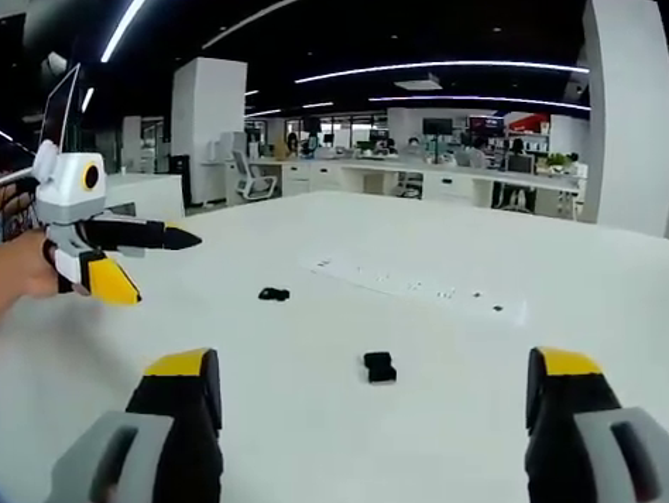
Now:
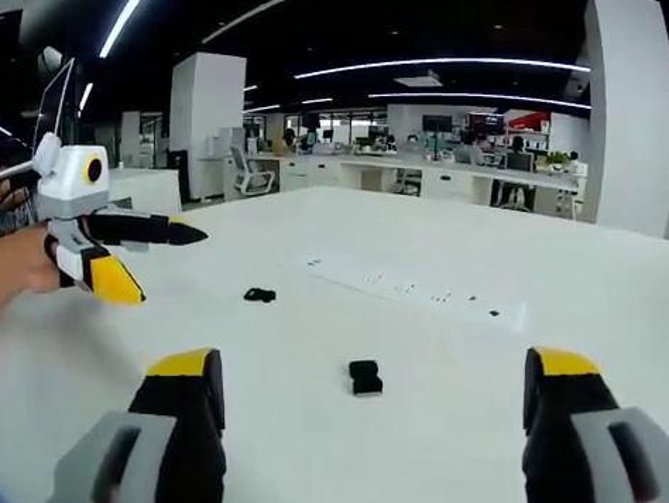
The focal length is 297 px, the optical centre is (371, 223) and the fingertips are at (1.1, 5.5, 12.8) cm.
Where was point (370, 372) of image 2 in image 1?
[384, 362]
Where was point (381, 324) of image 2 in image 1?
[391, 320]
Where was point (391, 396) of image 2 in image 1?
[402, 385]
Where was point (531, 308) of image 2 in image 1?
[532, 305]
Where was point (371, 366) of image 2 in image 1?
[385, 357]
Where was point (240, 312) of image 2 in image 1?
[254, 311]
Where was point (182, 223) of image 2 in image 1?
[178, 229]
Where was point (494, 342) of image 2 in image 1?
[498, 336]
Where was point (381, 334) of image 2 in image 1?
[391, 329]
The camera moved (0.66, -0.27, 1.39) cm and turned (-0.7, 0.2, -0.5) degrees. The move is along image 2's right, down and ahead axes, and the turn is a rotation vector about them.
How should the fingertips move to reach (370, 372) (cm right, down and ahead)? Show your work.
In image 1: (384, 362)
Lens distortion: too large to triangulate
Depth by eye ≈ 18.3 cm
Right of the camera ≈ 0.0 cm
Down from the camera ≈ 10.0 cm
Offset = (right, down, depth) − fingertips = (0.0, 10.0, 18.3) − (1.1, 5.5, 12.8) = (-1.1, 4.5, 5.5) cm
Would closing now pinch that exact spot? no
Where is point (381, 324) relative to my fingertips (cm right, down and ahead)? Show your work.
In image 1: (391, 320)
Lens distortion: small
Corrected for the turn = (391, 320) rotated by (0.7, -0.2, 0.5) degrees = (389, 316)
Shift in x = 389 − 381 = 8 px, too small to triangulate
Depth by eye ≈ 25.1 cm
Right of the camera ≈ 0.9 cm
Down from the camera ≈ 8.9 cm
Offset = (right, down, depth) − fingertips = (0.9, 8.9, 25.1) − (1.1, 5.5, 12.8) = (-0.2, 3.4, 12.3) cm
Would closing now pinch that exact spot? no
